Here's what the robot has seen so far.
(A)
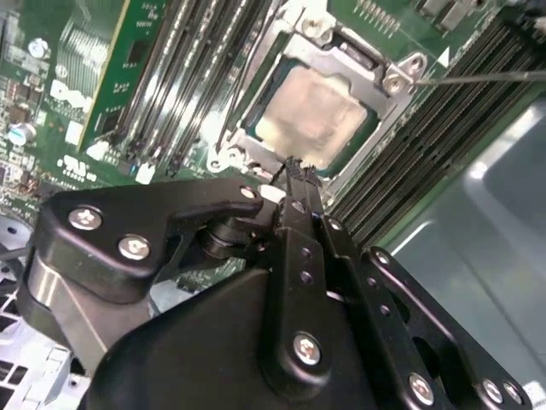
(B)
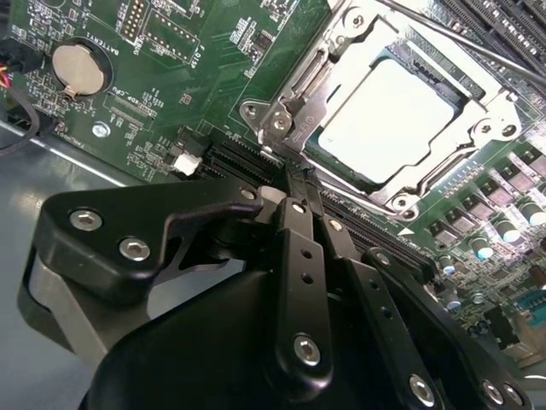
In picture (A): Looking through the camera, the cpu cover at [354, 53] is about 0.149 m away.
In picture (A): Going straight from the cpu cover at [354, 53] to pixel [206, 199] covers 0.099 m.
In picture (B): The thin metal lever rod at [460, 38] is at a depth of 0.122 m.
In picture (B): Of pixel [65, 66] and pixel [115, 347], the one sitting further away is pixel [65, 66].
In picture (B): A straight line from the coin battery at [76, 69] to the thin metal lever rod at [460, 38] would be 0.146 m long.
